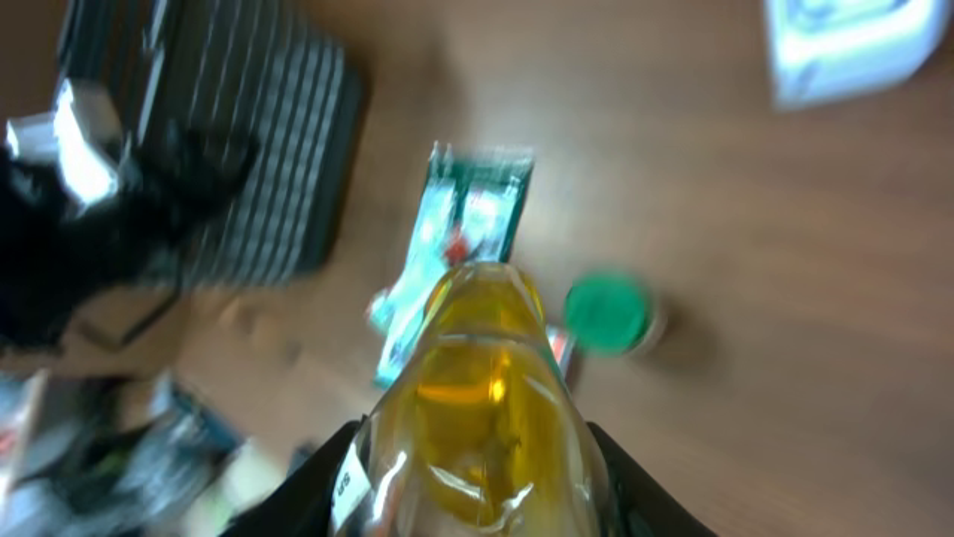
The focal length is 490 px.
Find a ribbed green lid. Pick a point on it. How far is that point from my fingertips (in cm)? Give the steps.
Where the fingertips would meet: pixel (470, 445), depth ≈ 9.5 cm
Ribbed green lid: pixel (607, 313), depth ≈ 37.8 cm
Forward = object depth - fingertip depth = 37.8 - 9.5 = 28.3 cm
Right of the fingertips ≈ 10.6 cm
Down from the fingertips ≈ 0.2 cm
Total distance = √(forward² + right² + down²) = √(28.3² + 10.6² + 0.2²) = 30.2 cm
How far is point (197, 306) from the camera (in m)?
0.872
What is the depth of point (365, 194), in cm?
66.6
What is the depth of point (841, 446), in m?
0.354
